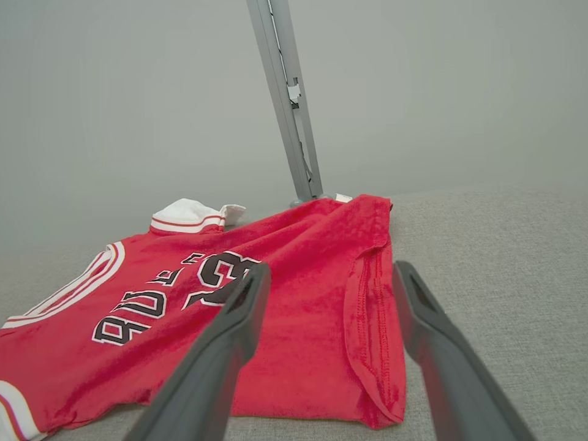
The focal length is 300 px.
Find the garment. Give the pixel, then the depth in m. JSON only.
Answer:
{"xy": [302, 343], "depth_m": 0.229}

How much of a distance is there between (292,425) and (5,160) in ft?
2.98

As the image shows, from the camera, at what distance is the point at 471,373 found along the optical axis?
6.0cm

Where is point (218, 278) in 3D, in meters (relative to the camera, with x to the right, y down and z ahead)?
(-0.075, 0.059, 0.310)

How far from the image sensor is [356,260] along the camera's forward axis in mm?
295

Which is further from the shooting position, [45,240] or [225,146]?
[45,240]

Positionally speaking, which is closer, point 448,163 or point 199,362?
point 199,362

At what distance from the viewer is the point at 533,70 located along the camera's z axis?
51.1 centimetres

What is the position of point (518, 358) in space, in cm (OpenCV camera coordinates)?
(15.2, 9.4, 18.8)

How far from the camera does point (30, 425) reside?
0.720ft

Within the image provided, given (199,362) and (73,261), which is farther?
(73,261)

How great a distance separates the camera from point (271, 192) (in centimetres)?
73.2

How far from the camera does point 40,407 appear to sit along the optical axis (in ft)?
0.75

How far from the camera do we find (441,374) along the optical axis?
63 mm

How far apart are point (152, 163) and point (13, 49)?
0.32 m

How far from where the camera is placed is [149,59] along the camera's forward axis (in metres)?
0.59

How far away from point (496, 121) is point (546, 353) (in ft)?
1.78

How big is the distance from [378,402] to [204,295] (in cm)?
18.4
